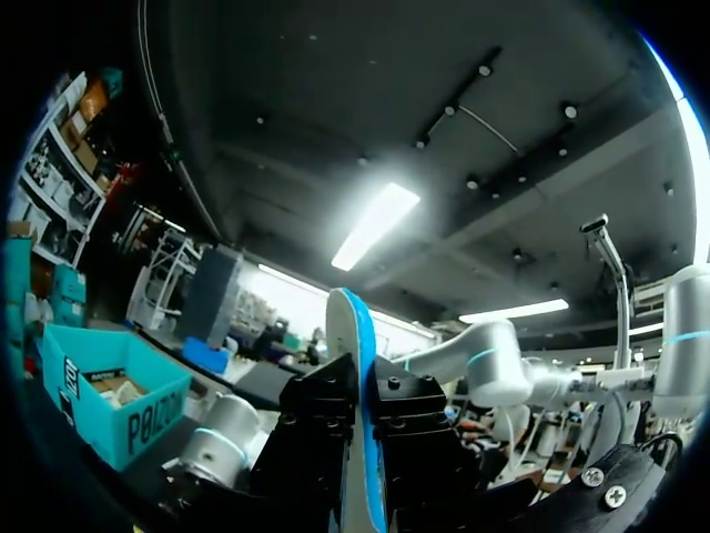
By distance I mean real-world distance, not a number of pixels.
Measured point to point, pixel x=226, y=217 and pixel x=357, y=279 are 2.81 m apart.
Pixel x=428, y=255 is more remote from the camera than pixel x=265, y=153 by 0.62 m.
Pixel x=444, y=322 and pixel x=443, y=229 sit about 2.65 m from each other.
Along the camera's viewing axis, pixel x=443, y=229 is 2.65 m out.
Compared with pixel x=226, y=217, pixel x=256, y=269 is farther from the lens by 0.88 m.
